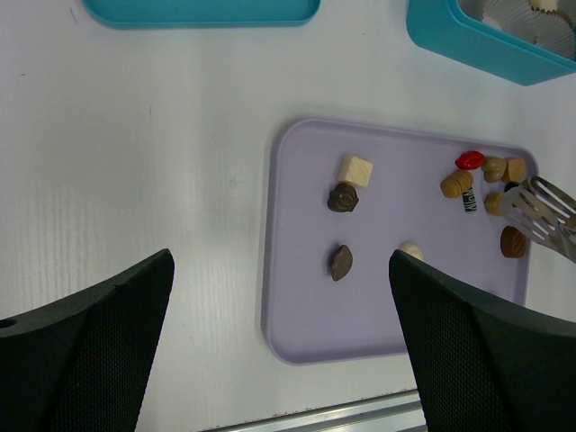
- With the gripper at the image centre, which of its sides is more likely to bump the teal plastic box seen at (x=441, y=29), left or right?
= right
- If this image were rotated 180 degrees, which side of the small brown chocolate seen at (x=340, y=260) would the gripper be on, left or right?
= right
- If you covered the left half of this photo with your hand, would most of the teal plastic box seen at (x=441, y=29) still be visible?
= yes
